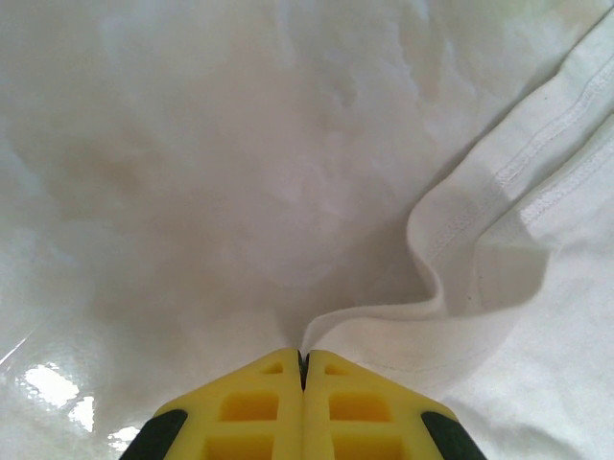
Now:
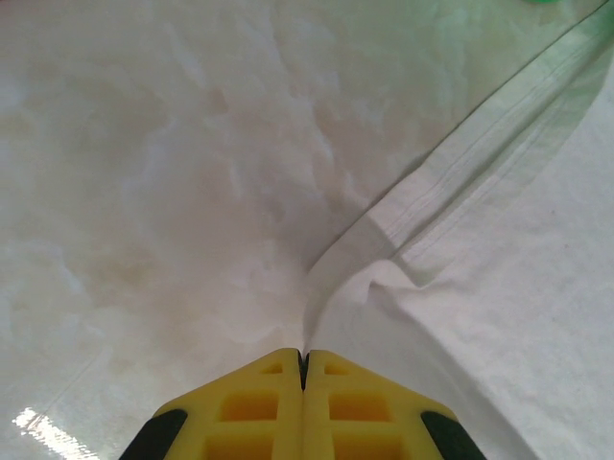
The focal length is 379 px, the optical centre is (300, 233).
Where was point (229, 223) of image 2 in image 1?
[274, 102]
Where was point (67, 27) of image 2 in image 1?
out of view
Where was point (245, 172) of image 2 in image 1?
[299, 22]
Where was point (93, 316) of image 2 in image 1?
[61, 234]
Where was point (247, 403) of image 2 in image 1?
on the gripper
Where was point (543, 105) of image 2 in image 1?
out of view
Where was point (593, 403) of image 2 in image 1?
out of view
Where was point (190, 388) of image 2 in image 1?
[211, 350]
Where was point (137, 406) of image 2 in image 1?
[132, 374]
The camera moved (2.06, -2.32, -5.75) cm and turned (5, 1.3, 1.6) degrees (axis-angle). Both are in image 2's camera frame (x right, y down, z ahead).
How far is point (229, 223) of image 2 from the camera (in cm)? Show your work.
Match in image 1: (274, 102)
Lens distortion: small
Corrected for the turn = (274, 102) rotated by (-5, -1.3, -1.6) degrees = (263, 139)
Shift in y = 139 - 223 = -84 px
Pixels from centre = 139 - 233 = -94 px
Depth = (focal length * move down - pixels from centre * move ahead) / shift = (379 * (-2.32) - (-94) * (-5.75)) / (-84) = (-879.28 - 540.5) / (-84) = -1419.78 / (-84) = 16.9 cm
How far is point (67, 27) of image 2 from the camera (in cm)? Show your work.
Match in image 1: out of view, so can't triangulate
Estimated depth: about 14.8 cm
